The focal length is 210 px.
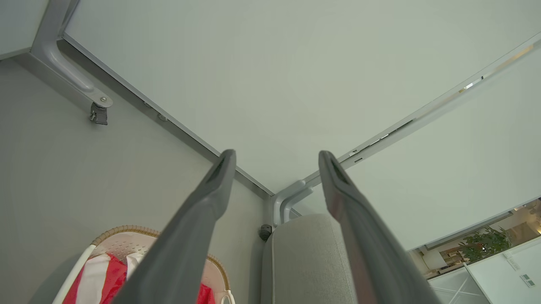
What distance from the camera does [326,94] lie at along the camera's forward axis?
688 millimetres

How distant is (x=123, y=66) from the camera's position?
0.612 metres

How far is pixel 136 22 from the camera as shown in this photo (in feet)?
1.784

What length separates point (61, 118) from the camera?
0.503 m

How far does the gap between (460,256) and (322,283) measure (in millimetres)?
4922

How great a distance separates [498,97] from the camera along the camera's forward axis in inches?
27.57

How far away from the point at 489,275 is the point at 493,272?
0.250 ft

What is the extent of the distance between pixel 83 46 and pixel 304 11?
25.17 inches

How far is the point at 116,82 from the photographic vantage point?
699 millimetres

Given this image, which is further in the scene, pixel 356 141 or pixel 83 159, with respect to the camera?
pixel 356 141

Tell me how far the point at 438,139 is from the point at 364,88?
0.420 metres

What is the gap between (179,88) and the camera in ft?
2.165

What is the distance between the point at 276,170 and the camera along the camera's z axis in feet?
2.901

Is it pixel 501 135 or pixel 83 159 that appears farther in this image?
pixel 501 135

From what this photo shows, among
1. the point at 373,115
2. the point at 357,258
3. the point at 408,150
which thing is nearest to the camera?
the point at 357,258

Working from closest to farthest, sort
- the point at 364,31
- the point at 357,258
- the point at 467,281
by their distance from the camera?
1. the point at 357,258
2. the point at 364,31
3. the point at 467,281

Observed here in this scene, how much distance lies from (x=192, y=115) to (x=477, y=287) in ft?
13.777

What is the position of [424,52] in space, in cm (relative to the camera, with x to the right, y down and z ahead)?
(47.0, -28.6, 61.3)

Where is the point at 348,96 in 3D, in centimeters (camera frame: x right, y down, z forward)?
(26.0, -16.8, 69.3)

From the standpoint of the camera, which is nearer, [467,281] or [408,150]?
[408,150]

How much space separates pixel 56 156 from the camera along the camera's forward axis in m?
0.454

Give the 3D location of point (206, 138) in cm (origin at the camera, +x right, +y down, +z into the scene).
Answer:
(-24.1, -2.8, 77.7)

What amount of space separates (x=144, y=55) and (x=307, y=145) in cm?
61.6
